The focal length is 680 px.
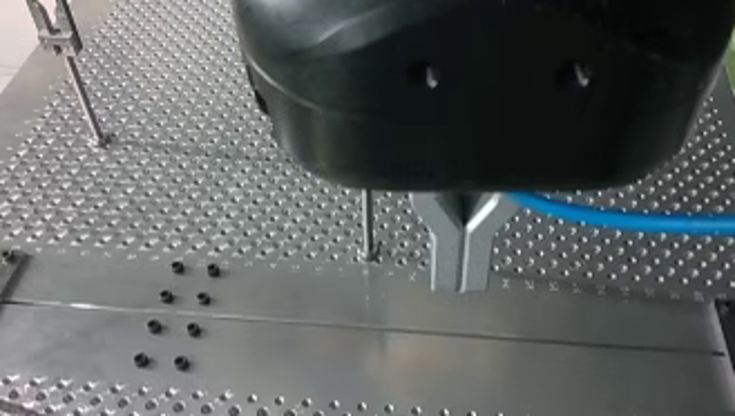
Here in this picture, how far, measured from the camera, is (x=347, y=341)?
529 millimetres

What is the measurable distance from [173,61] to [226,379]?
0.429 m

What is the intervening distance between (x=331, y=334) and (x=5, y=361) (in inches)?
9.55

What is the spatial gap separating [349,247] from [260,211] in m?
0.093

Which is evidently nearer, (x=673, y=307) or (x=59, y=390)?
(x=59, y=390)

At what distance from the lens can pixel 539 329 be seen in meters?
0.533

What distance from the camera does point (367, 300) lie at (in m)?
0.556

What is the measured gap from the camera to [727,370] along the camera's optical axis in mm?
503

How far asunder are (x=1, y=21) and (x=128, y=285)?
1521 mm

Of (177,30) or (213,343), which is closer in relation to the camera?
(213,343)

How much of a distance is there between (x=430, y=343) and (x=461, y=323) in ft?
0.106

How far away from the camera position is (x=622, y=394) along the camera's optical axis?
1.611ft

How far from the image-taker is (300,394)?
497 mm

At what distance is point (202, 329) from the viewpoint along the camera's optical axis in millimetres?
539

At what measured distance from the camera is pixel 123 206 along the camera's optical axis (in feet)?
2.082

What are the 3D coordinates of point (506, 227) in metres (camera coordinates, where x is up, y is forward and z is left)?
(-0.017, 0.615, -0.127)

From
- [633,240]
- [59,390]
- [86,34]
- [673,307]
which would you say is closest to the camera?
[59,390]

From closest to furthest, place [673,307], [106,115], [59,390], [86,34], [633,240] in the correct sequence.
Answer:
[59,390] → [673,307] → [633,240] → [106,115] → [86,34]

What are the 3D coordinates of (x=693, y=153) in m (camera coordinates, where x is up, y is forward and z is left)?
(0.056, 0.678, -0.332)

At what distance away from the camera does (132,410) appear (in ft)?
1.613

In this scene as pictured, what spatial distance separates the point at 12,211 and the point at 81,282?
0.386ft

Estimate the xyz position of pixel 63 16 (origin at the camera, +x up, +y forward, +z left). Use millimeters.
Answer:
(161, 599, 256)

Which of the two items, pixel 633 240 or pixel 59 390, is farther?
pixel 633 240
